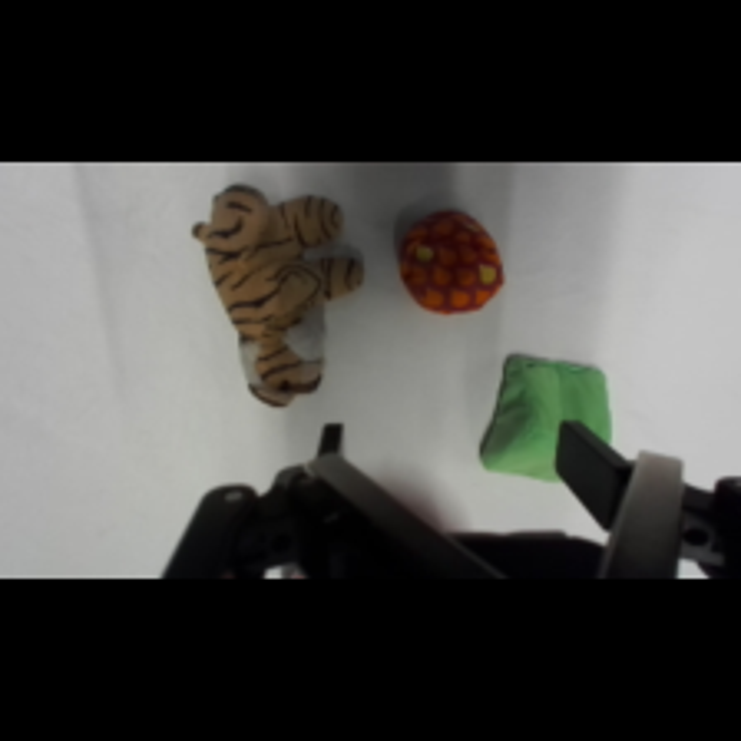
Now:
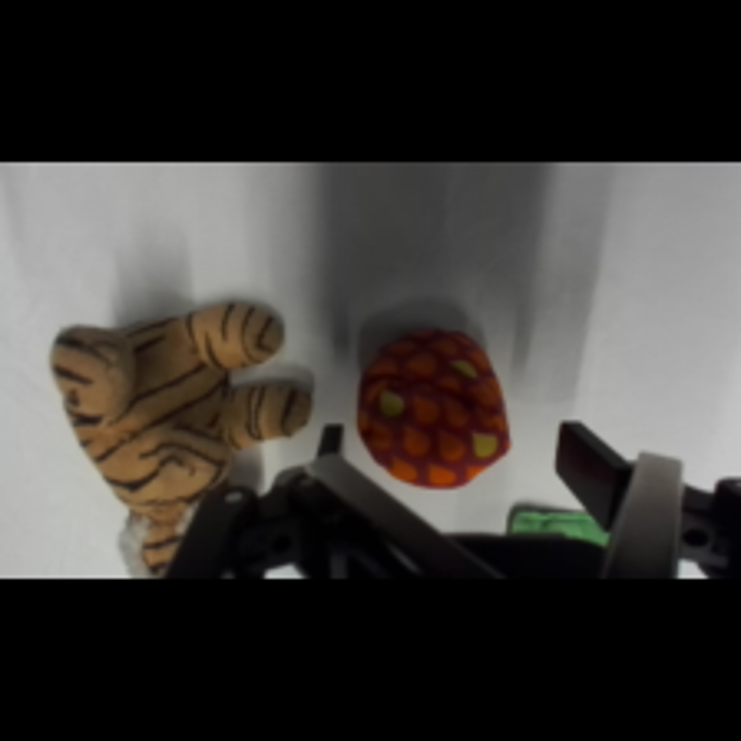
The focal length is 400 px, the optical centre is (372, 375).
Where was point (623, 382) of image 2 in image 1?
[580, 256]
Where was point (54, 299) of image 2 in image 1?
[181, 198]
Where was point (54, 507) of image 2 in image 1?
[169, 365]
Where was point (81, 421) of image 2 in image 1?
[226, 257]
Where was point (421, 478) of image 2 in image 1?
[446, 302]
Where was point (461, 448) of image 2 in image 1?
[472, 276]
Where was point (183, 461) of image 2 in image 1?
[299, 274]
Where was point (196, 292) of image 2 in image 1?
[282, 192]
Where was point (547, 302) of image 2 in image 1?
[525, 197]
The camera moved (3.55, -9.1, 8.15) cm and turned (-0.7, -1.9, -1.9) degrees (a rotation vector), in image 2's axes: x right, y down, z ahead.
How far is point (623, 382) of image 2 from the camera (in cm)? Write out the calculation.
In image 1: (580, 256)
Lens distortion: small
Without the rotation = (580, 256) rotated by (0.7, 1.9, 1.9) degrees = (602, 256)
Parallax in y = 256 - 382 = -126 px
Pixels from centre = 256 - 375 = -119 px
Depth = (focal length * move down - pixels from centre * move ahead) / parallax = (400 * (-9.1) - (-119) * 8.15) / (-126) = (-3640 - (-969.85)) / (-126) = -2670.15 / (-126) = 21.2 cm
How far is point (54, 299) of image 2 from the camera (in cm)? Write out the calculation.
In image 1: (181, 198)
Lens distortion: small
Without the rotation = (181, 198) rotated by (0.7, 1.9, 1.9) degrees = (202, 189)
Parallax in x = 202 - 54 = 148 px
Pixels from centre = 202 - 372 = -170 px
Depth = (focal length * move right - pixels from centre * move ahead) / parallax = (400 * 3.55 - (-170) * 8.15) / 148 = (1420 - (-1385.5)) / 148 = 2805.5 / 148 = 19.0 cm
